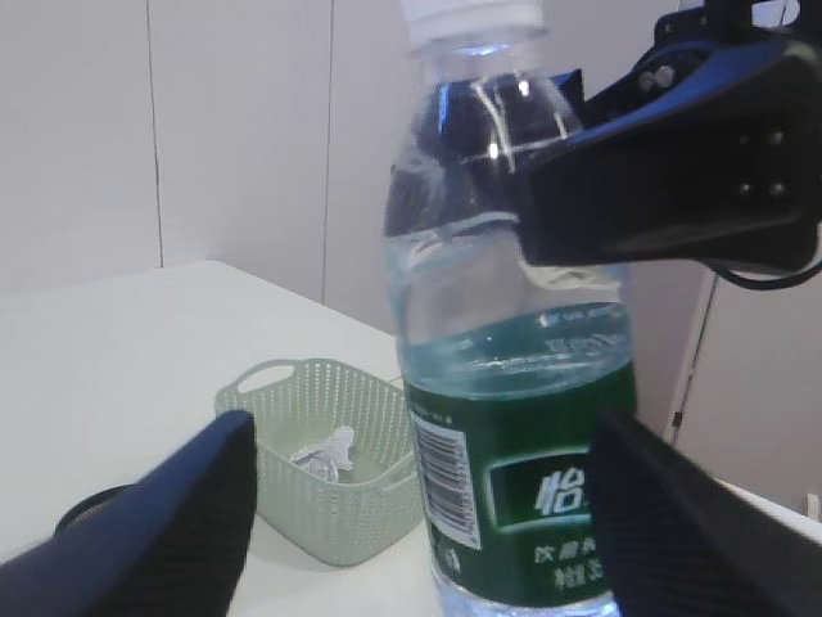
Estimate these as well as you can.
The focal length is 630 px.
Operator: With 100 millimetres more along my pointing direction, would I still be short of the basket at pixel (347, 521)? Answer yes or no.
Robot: Yes.
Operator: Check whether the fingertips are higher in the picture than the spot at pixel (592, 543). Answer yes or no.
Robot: Yes.
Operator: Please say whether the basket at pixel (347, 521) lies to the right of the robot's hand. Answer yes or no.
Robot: No.
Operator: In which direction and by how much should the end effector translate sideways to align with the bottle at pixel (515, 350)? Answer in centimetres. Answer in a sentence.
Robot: The lateral shift required before the jaws line up with the bottle at pixel (515, 350) is 2.3 centimetres right.
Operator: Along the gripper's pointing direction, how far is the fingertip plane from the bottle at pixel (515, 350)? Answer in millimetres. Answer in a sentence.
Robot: To be level with the bottle at pixel (515, 350), the gripper must still advance 36 millimetres.
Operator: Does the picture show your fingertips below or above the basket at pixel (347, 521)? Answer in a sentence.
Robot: In the picture, the fingertips are above the basket at pixel (347, 521).
